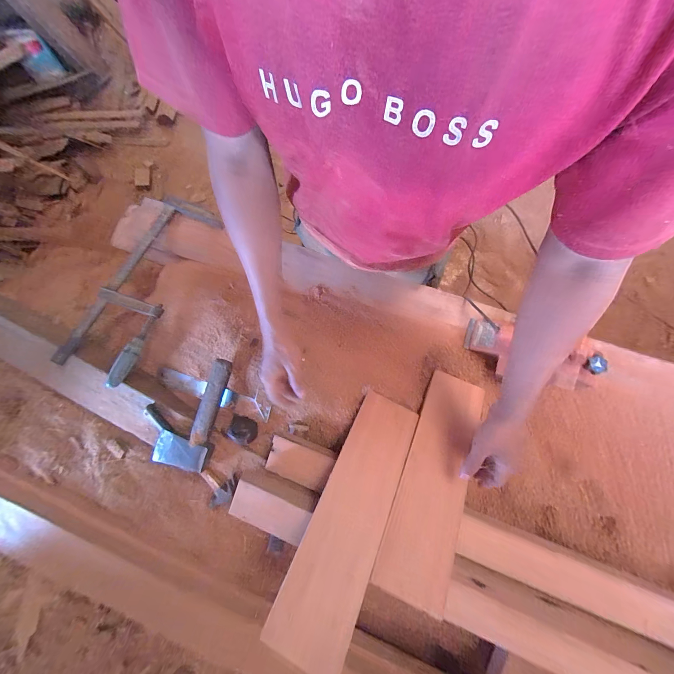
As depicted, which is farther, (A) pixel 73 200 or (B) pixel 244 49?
(A) pixel 73 200

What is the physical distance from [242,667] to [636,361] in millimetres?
1116

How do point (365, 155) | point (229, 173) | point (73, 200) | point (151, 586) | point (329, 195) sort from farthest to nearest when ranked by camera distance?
1. point (73, 200)
2. point (151, 586)
3. point (229, 173)
4. point (329, 195)
5. point (365, 155)

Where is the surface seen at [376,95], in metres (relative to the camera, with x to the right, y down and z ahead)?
(0.026, -0.159, 0.187)

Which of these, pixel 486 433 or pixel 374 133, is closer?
pixel 374 133

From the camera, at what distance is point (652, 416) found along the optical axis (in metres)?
0.66

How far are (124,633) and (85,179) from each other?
2402mm

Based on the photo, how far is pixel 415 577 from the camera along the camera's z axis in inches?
16.55

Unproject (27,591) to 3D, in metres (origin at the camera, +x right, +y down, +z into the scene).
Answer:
(-0.653, 0.539, 0.599)

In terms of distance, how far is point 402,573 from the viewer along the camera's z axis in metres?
0.42

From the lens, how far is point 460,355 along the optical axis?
2.202 feet

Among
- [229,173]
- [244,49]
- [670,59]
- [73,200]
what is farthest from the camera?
[73,200]

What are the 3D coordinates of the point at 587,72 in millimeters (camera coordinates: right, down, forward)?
(135, -142, 153)

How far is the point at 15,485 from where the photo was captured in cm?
63.1

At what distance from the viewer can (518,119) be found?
178mm

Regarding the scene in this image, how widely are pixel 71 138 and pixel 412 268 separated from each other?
258.0 centimetres

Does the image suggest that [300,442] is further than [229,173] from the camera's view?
Yes

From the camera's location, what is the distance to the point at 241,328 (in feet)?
2.17

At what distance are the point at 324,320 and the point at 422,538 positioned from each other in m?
0.47

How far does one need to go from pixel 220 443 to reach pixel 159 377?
0.22 meters

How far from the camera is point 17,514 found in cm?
62.9

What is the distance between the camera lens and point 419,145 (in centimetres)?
20.5

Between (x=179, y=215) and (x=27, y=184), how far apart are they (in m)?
1.89
